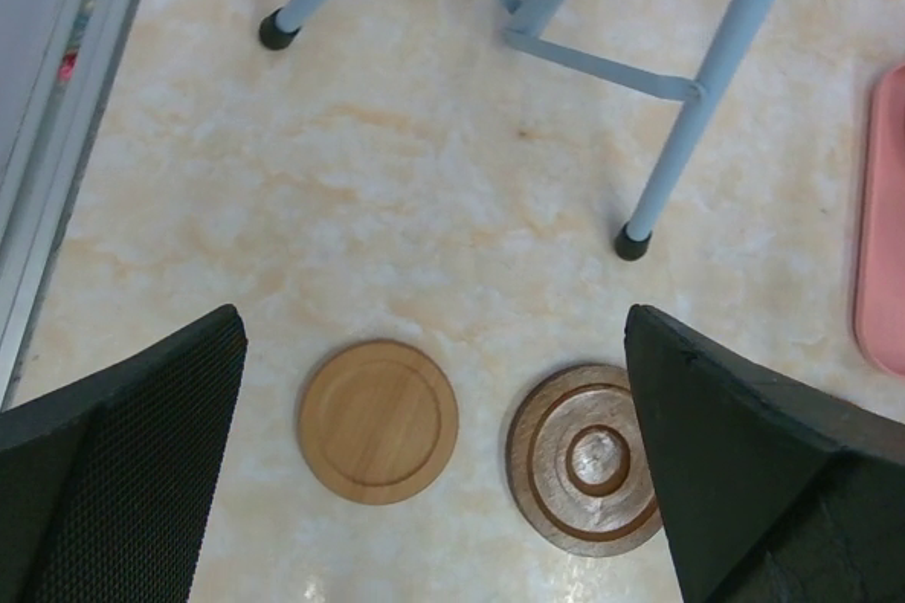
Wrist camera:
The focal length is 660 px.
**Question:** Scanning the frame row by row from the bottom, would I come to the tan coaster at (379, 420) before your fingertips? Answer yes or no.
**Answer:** yes

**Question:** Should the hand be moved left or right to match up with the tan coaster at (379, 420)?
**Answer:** left

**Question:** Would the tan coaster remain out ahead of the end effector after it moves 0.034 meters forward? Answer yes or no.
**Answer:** yes

